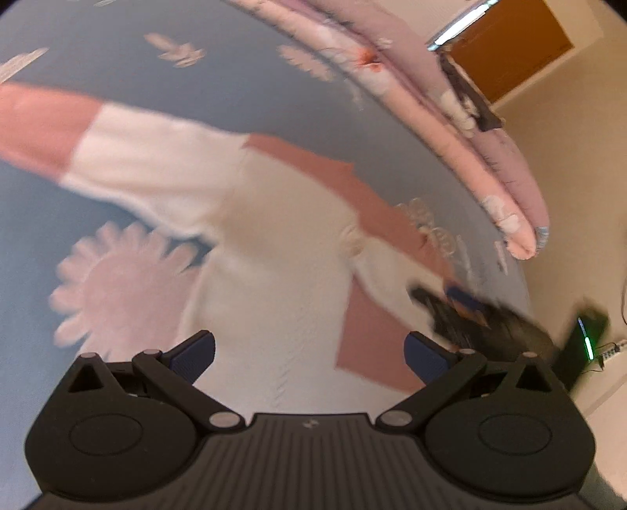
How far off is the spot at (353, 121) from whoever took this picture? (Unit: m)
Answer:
About 0.533 m.
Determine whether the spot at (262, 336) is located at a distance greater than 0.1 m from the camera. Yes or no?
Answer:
Yes
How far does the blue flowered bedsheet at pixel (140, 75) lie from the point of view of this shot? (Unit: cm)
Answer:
About 28.0 cm from the camera.
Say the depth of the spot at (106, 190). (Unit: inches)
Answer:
Somewhere near 8.3 in.
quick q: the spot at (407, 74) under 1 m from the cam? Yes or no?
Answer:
Yes
